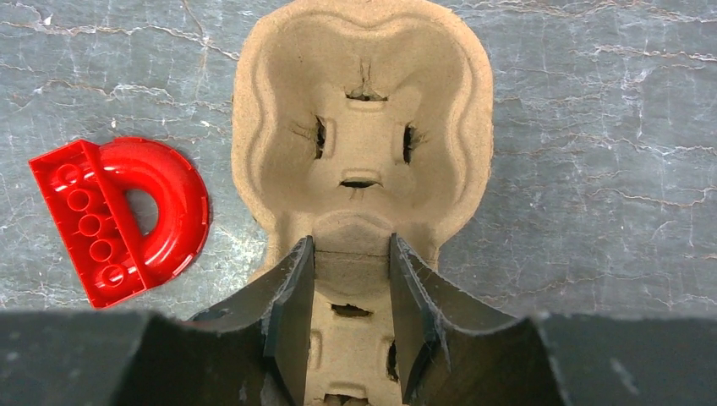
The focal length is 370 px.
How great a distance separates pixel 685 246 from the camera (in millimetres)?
225

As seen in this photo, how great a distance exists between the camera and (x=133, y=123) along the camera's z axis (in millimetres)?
232

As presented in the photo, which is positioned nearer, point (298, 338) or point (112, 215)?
point (298, 338)

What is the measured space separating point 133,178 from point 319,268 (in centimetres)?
14.2

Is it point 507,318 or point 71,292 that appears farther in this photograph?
point 71,292

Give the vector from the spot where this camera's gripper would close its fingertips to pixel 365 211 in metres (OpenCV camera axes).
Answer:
(0.005, -0.014, 0.002)

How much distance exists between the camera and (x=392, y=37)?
0.150 m

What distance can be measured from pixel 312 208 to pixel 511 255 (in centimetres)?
13.6

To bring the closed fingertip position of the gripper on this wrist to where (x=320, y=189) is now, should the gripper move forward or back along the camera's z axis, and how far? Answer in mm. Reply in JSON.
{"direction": "forward", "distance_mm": 29}

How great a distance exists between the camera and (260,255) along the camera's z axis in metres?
0.228

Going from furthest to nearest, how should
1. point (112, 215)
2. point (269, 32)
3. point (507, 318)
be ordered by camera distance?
point (112, 215) → point (269, 32) → point (507, 318)

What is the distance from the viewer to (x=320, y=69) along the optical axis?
0.168 meters

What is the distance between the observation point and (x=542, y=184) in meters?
0.227

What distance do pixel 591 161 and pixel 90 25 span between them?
33.1 cm

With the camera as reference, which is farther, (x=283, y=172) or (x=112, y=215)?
(x=112, y=215)

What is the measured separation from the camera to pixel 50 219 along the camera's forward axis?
0.758ft

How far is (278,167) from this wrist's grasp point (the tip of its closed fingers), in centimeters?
4.7

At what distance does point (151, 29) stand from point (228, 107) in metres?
0.072

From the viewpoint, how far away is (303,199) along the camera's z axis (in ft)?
0.547

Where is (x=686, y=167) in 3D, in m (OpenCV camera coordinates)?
(0.207, -0.023, 0.227)

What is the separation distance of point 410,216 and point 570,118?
5.63 inches

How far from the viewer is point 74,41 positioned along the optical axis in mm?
234

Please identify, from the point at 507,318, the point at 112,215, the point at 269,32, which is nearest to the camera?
the point at 507,318

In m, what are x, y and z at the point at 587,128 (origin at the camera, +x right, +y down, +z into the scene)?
(0.145, -0.048, 0.228)

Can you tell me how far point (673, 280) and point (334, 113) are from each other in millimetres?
231

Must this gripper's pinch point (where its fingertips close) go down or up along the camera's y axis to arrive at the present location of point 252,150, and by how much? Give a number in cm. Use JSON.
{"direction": "up", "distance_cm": 3.9}

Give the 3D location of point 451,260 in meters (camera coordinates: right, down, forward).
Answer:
(0.059, 0.035, 0.227)
